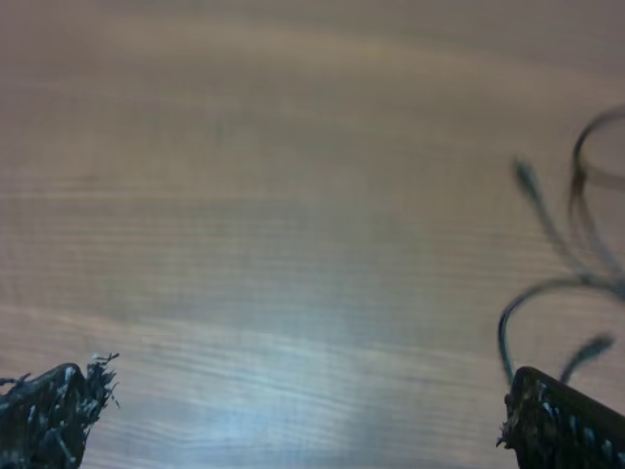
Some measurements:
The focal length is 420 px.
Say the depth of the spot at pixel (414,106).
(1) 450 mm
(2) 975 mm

(1) 450 mm

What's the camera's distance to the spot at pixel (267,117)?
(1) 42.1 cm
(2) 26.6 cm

(1) 42.1 cm

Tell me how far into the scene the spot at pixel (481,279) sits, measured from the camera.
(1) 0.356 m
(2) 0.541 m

(1) 0.356 m

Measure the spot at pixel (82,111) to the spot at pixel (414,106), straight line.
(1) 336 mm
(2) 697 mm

(1) 336 mm

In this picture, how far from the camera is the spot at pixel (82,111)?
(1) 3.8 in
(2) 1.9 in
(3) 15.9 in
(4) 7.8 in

(3) 15.9 in

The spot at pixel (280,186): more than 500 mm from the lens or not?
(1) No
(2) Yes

(1) No

